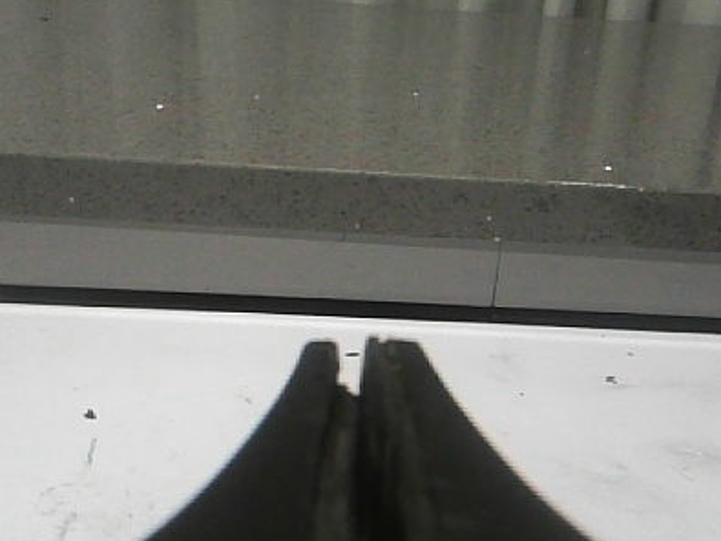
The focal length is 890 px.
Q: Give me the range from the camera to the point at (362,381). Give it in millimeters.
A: That's 120 millimeters.
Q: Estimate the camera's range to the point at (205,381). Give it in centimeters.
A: About 48 centimeters from the camera.
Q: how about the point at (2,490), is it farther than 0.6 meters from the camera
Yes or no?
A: No
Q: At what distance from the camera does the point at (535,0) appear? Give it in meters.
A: 1.11 meters from the camera.
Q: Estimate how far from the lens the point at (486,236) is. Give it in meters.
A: 0.54 meters or so.
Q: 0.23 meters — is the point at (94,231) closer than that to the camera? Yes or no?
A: No
